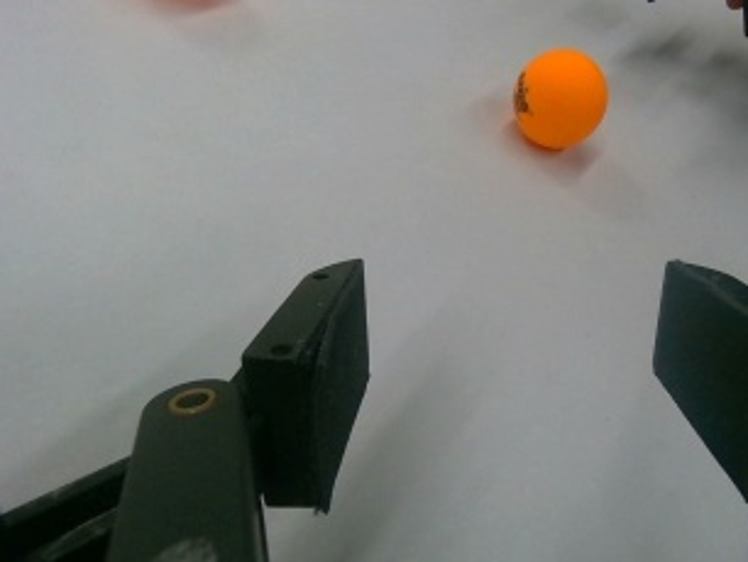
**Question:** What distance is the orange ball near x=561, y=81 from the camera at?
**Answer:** 211 millimeters

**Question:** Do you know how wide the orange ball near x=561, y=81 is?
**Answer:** 38 millimeters

